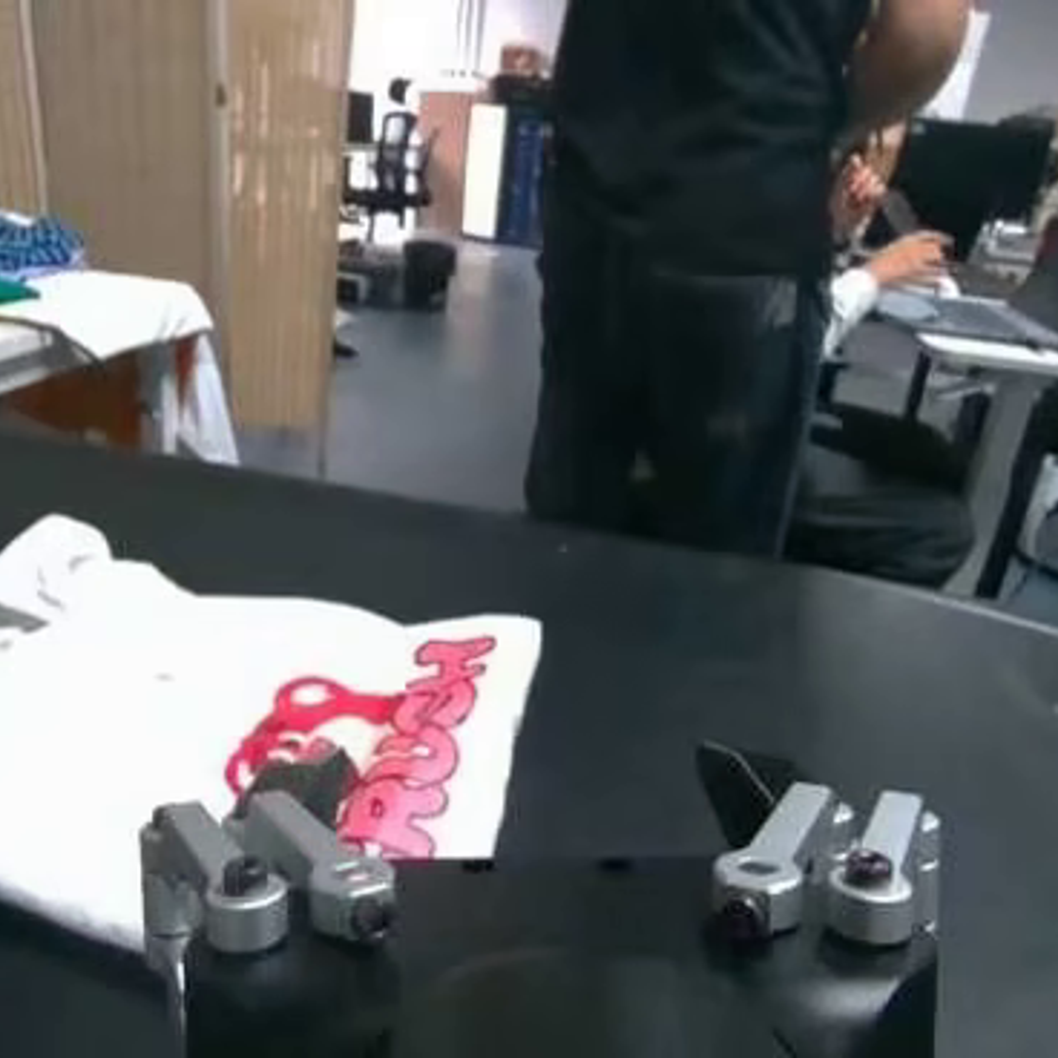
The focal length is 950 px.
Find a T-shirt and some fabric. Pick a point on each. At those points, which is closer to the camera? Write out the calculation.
T-shirt: at (700, 81), depth ≈ 89.0 cm
Fabric: at (682, 355), depth ≈ 99.7 cm
Comparison: 89.0 < 99.7
Closer to the camera: T-shirt
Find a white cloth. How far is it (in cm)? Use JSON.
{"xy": [125, 688], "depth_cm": 38.6}
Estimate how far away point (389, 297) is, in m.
5.29
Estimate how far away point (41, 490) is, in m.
0.64
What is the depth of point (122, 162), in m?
2.23
